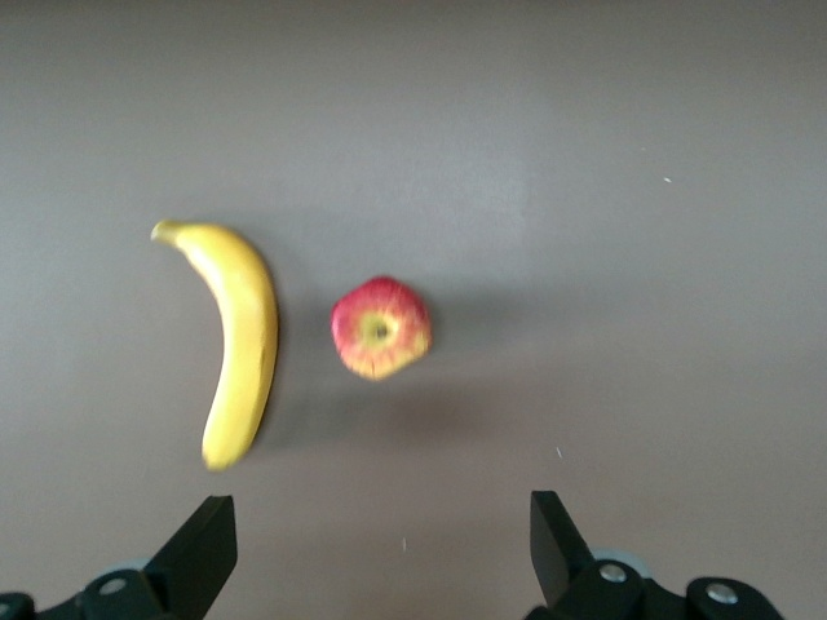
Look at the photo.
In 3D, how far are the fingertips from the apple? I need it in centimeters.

19.3 cm

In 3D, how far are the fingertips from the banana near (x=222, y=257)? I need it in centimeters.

24.9 cm

